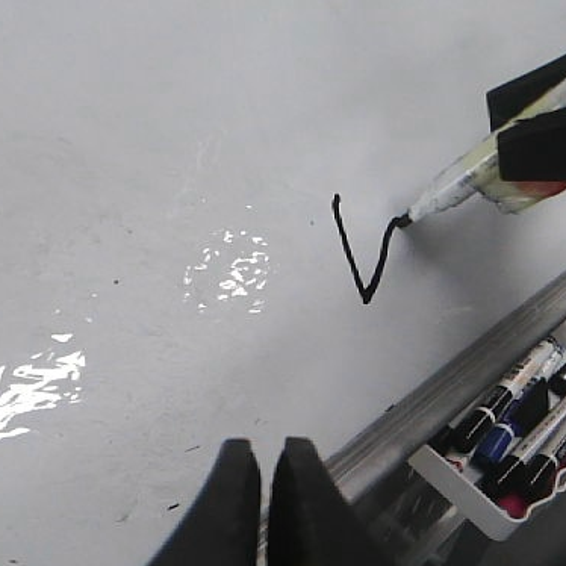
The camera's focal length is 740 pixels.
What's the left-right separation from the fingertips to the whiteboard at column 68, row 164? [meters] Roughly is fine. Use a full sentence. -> I need to move sideways to line up with the whiteboard at column 68, row 164, and the move is 0.06 meters to the left.
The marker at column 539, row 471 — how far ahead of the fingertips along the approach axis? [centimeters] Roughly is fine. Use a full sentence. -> Only counting the approach direction, the marker at column 539, row 471 is forward of the fingertip plane by 32 centimeters.
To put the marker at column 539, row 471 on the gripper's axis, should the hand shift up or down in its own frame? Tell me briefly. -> Move the gripper down.
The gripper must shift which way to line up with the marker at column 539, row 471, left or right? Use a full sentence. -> The marker at column 539, row 471 is positioned to the gripper's right.
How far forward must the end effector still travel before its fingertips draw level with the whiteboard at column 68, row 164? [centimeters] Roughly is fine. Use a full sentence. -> Only counting the approach direction, the whiteboard at column 68, row 164 is forward of the fingertip plane by 13 centimeters.
